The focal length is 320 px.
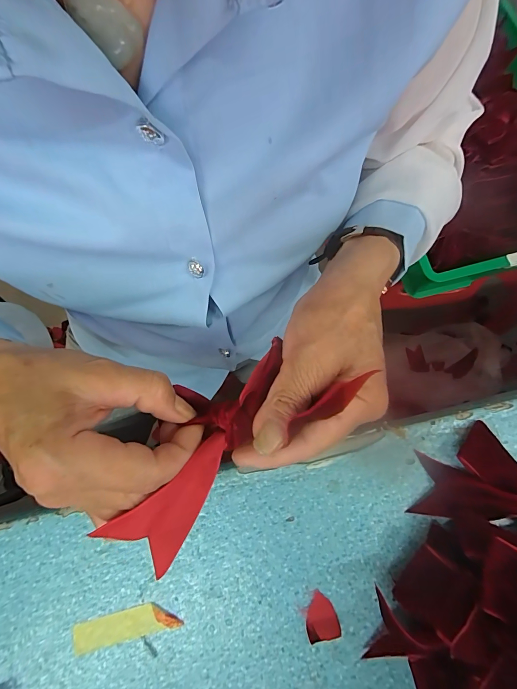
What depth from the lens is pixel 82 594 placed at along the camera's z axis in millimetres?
224

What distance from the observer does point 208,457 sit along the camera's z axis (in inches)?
6.53

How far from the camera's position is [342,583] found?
0.222 m

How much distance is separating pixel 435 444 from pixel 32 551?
0.309 meters

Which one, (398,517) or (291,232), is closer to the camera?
(291,232)

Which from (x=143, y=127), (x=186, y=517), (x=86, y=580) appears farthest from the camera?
(x=86, y=580)

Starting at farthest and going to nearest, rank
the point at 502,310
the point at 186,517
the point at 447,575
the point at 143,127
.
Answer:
the point at 502,310, the point at 447,575, the point at 186,517, the point at 143,127

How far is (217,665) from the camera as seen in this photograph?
0.690ft

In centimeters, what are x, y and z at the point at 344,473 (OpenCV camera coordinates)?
(6.4, 9.7, 24.1)

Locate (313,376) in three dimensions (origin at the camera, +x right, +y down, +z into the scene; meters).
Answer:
(0.028, 0.016, 0.166)

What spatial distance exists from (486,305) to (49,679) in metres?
1.270

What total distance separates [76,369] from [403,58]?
0.203 metres

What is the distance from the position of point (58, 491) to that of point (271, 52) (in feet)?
0.666

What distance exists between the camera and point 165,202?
16.9 centimetres

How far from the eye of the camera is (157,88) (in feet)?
0.424

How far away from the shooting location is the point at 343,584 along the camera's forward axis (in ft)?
0.727

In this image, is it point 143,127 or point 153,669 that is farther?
point 153,669

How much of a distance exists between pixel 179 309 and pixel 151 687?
0.248 m

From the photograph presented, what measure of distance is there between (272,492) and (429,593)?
4.41 inches

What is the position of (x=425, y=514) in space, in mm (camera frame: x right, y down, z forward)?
(120, 123, 230)

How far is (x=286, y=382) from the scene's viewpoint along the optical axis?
6.72 inches

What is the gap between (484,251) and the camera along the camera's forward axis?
526mm

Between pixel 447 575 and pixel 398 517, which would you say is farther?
pixel 398 517
